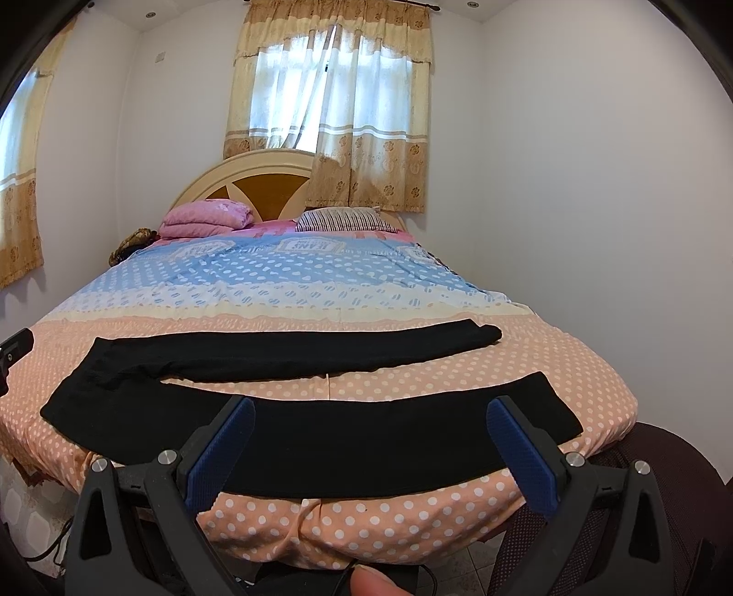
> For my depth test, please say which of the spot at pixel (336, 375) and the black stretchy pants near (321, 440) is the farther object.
spot at pixel (336, 375)
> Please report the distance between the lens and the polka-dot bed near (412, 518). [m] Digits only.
0.23
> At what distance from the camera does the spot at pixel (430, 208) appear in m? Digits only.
2.05
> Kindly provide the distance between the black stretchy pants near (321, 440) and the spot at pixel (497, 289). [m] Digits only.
1.87
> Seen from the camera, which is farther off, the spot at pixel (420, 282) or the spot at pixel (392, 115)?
spot at pixel (392, 115)
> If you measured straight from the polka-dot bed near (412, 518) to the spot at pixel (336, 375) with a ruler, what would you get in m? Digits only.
0.24
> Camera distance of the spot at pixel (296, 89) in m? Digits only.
1.46
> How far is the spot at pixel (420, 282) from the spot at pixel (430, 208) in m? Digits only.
1.45
